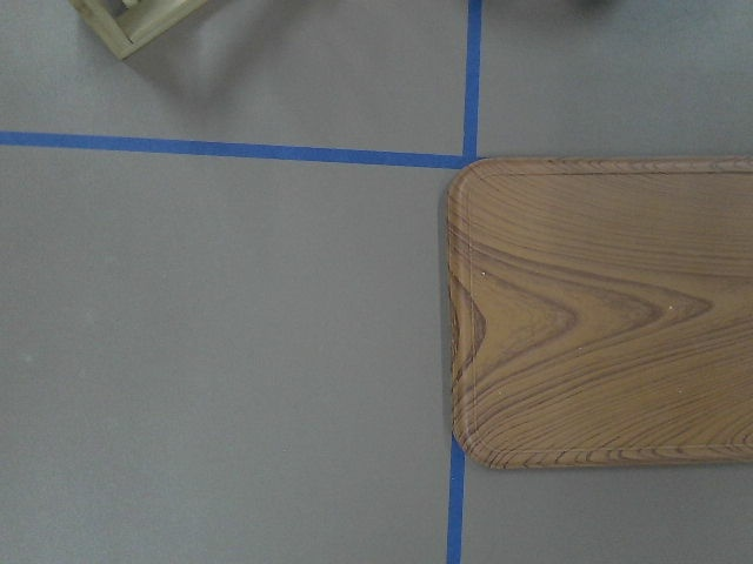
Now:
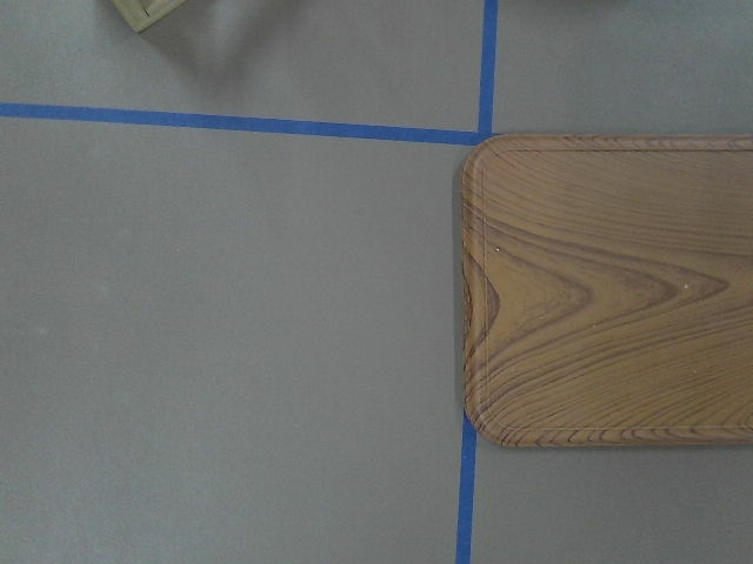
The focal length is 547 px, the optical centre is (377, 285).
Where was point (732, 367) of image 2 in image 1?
[717, 386]
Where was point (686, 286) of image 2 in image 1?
[671, 307]
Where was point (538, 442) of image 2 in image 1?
[526, 464]
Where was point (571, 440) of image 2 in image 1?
[558, 461]
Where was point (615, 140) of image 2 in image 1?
[599, 163]
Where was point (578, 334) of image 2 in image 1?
[564, 356]
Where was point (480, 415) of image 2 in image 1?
[468, 437]
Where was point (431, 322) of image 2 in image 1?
[418, 346]
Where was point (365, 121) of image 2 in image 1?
[350, 146]
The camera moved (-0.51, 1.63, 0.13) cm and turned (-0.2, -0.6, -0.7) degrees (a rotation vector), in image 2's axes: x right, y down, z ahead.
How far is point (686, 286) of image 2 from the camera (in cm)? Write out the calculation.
In image 1: (671, 307)
Lens distortion: small
With the camera's turn undone = (671, 307) rotated by (0.2, 0.6, 0.7) degrees = (678, 309)
Disparity in y = 309 − 286 = 23 px
Pixels from centre = 309 − 285 = 24 px
Depth = (focal length × move down − pixels from centre × move ahead) / disparity = (547 × 1.63 − 24 × 0.13) / 23 = (891.61 − 3.12) / 23 = 888.49 / 23 = 38.6 cm
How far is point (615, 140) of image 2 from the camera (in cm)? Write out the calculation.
In image 1: (599, 163)
Lens distortion: small
With the camera's turn undone = (599, 163) rotated by (0.2, 0.6, 0.7) degrees = (607, 163)
Disparity in y = 163 − 140 = 23 px
Pixels from centre = 163 − 285 = -122 px
Depth = (focal length × move down − pixels from centre × move ahead) / disparity = (547 × 1.63 − (-122) × 0.13) / 23 = (891.61 − (-15.86)) / 23 = 907.47 / 23 = 39.5 cm
